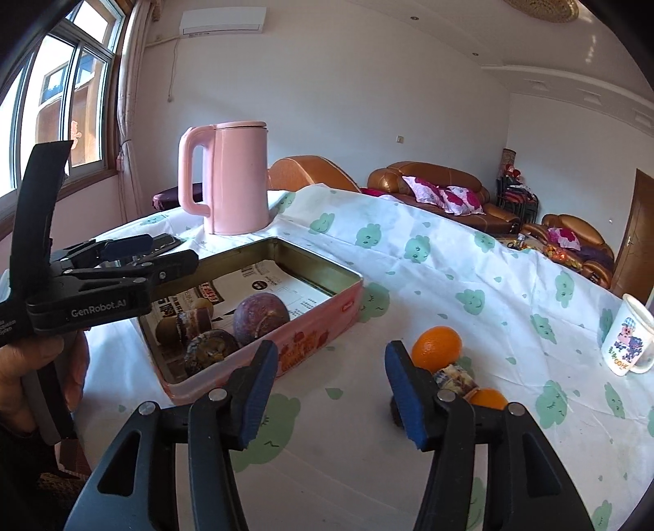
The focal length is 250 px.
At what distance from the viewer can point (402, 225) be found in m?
0.436

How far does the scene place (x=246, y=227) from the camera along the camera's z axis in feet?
1.482

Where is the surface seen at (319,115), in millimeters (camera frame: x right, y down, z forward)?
(-103, -1686, 2144)

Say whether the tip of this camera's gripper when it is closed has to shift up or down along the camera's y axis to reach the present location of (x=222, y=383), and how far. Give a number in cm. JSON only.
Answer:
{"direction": "down", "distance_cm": 2.9}

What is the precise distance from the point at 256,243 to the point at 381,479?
282mm

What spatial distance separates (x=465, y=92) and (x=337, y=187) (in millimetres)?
3210

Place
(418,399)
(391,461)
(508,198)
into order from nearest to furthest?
(418,399), (391,461), (508,198)

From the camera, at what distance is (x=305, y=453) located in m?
0.135

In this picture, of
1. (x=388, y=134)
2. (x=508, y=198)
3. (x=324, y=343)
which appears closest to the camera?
(x=324, y=343)

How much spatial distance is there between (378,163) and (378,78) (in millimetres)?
1061

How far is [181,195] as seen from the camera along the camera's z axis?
36.3 cm

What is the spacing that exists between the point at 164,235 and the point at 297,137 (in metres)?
2.236

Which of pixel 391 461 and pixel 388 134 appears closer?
pixel 391 461

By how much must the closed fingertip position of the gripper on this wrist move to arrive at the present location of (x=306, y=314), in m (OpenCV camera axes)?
(-0.019, -0.012, 0.059)

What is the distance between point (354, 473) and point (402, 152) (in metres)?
3.189

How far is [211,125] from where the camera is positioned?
1.117 feet

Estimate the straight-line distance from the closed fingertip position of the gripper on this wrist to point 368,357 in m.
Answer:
0.098

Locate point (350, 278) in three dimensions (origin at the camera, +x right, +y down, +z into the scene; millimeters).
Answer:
(21, -3, 259)

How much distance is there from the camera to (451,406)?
6.7cm

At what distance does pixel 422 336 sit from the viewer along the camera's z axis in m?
0.193

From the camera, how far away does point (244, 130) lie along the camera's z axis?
362 millimetres

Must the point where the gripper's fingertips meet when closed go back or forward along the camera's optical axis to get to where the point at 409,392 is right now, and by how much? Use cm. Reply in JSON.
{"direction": "back", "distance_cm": 4.7}

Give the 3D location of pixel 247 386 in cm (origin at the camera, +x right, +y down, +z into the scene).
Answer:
(-2.9, 3.7, 8.0)

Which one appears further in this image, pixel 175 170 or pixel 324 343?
pixel 175 170

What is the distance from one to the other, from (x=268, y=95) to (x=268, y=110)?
6.62 inches

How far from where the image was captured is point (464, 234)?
0.385 metres

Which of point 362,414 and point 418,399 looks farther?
point 362,414
